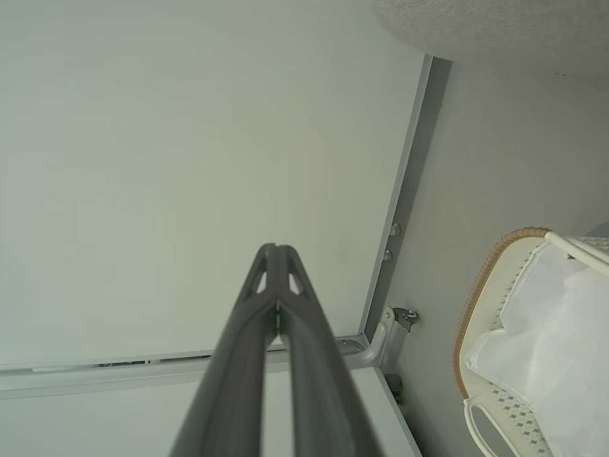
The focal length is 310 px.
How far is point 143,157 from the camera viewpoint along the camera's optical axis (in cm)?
62.4

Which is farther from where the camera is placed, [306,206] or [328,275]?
[328,275]

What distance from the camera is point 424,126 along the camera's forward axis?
794mm

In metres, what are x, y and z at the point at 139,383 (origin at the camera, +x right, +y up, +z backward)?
(-0.448, -0.424, -0.797)

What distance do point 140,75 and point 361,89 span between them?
0.44 metres

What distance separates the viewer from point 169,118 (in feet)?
1.98

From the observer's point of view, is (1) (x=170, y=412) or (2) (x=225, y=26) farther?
(1) (x=170, y=412)

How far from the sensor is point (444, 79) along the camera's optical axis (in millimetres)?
720

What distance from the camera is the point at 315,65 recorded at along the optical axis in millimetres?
620

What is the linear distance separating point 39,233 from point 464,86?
0.97 meters

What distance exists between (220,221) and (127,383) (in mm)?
523

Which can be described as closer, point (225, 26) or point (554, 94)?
point (554, 94)

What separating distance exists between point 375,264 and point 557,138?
1.696 ft

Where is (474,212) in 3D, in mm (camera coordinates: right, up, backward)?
(335, 32, -658)

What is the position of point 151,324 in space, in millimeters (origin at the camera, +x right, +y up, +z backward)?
(-435, -274, -840)

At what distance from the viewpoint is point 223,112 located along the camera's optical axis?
24.51 inches

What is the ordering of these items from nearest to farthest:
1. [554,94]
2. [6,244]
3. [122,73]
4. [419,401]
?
[554,94], [122,73], [6,244], [419,401]

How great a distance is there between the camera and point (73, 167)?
592 millimetres

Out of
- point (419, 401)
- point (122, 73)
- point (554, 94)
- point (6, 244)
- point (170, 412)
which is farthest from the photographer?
point (419, 401)

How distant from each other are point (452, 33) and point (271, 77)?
0.41 metres

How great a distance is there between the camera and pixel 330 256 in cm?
87.0

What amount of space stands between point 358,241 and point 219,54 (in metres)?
0.56

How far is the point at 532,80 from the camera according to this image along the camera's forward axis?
0.52 metres
